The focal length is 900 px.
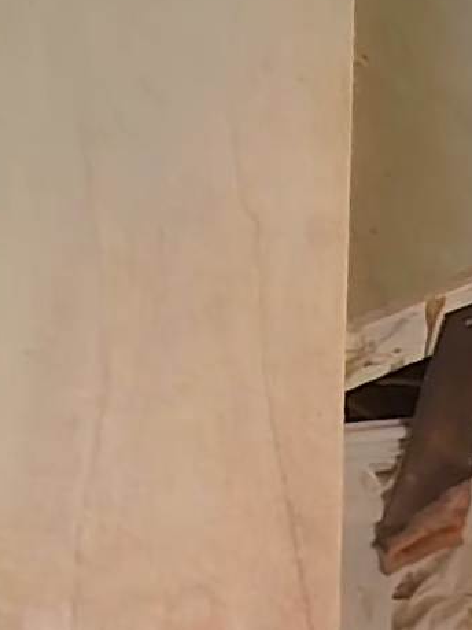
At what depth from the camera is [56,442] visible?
1.973ft

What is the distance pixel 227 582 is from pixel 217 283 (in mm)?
229

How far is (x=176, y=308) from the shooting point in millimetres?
662

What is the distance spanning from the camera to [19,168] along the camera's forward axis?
0.782 metres

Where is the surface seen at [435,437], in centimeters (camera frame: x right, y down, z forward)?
(21.3, 13.0, 94.8)

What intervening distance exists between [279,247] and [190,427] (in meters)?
0.170

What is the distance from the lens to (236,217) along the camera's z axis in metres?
0.713

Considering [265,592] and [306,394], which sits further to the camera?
[306,394]

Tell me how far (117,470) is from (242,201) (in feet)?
0.807

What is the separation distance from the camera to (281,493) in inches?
22.27

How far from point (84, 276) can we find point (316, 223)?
184 millimetres

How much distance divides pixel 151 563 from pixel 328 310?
0.220 meters

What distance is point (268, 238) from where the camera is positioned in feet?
2.305

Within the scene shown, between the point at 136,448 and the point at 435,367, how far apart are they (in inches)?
14.03

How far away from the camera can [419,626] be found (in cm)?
128.3

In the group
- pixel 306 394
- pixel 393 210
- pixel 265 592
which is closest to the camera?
pixel 265 592

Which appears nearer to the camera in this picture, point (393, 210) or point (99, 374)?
point (99, 374)

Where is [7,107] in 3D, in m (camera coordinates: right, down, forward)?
(-0.205, -0.187, 0.830)

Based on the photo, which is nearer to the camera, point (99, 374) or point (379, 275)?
point (99, 374)

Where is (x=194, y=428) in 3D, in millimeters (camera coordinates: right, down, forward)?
(-27, 76, 603)

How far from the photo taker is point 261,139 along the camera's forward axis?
0.764 m

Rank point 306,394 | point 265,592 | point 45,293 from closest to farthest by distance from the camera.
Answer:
point 265,592 < point 306,394 < point 45,293

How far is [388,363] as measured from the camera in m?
0.800
